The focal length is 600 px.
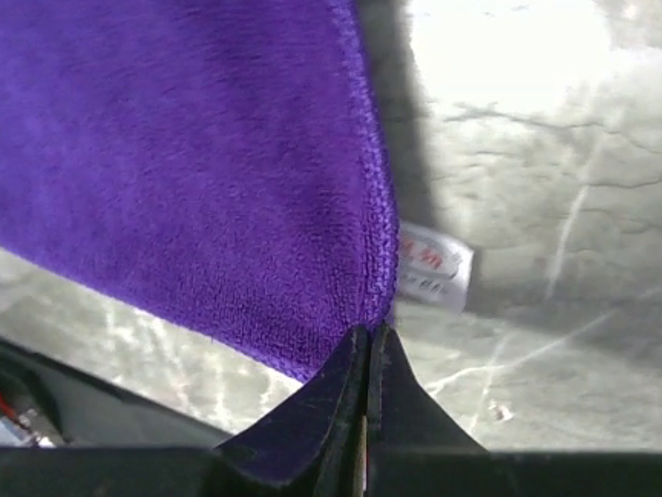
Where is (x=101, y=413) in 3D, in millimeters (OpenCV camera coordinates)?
(-141, 102, 383)

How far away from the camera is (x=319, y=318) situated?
0.16m

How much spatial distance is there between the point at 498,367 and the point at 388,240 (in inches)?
1.95

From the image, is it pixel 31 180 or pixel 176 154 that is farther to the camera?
pixel 31 180

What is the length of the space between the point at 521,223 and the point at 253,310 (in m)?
0.09

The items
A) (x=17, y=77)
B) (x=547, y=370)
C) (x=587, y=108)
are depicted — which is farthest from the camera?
(x=17, y=77)

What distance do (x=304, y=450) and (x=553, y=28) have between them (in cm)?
8.2

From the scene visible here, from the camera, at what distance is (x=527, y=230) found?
0.427 feet

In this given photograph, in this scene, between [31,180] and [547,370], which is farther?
[31,180]

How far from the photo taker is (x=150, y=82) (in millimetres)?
163

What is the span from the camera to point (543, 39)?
4.18 inches

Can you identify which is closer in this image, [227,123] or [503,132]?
[503,132]

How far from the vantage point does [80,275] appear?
0.23 meters

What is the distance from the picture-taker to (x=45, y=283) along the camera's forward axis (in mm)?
317

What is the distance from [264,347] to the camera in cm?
17.8

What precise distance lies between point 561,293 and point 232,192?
90 mm

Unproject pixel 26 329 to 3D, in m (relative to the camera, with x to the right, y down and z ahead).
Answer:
(-0.183, 0.049, 0.381)

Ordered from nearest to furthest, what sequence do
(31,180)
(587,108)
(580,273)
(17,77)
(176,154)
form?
(587,108) → (580,273) → (176,154) → (17,77) → (31,180)

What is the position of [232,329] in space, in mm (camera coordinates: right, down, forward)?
(-30, 25, 186)

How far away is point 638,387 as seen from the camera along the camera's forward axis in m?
0.14

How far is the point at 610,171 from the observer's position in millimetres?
112

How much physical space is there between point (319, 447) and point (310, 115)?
0.08 m

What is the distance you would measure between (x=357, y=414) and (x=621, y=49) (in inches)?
2.98
